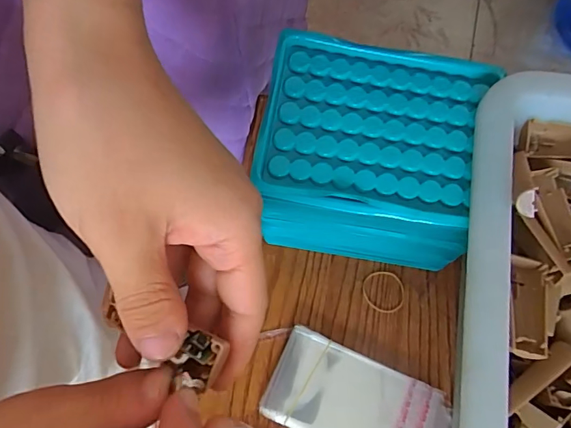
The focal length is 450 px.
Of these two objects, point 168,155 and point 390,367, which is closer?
point 168,155

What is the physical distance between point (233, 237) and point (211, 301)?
0.115 feet

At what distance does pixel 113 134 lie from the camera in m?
0.127

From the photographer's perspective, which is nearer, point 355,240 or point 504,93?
point 504,93

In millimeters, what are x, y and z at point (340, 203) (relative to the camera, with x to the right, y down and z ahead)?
(29, -5, 238)

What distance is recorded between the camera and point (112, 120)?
12.7 centimetres

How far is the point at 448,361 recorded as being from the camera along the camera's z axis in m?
0.311

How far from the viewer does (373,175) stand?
0.772 ft

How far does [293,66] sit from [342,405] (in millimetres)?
221

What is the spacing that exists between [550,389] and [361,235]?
12.5cm

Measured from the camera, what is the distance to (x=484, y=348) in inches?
7.90

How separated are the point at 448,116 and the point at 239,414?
233 millimetres

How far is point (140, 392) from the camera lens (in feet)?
0.488

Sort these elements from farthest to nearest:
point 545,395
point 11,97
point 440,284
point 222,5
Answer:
point 11,97 > point 440,284 > point 222,5 > point 545,395

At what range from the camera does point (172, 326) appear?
0.148 m

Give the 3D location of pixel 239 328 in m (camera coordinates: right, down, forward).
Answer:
(-0.017, 0.041, 0.161)

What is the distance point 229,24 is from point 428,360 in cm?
25.8

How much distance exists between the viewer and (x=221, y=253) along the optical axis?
0.490 feet

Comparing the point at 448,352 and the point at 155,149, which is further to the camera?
the point at 448,352

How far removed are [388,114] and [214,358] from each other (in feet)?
0.521

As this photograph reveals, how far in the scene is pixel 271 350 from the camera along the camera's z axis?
319mm

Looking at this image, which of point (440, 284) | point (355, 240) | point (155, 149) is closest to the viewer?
point (155, 149)

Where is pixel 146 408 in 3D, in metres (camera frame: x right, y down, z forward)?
(-0.046, 0.064, 0.146)
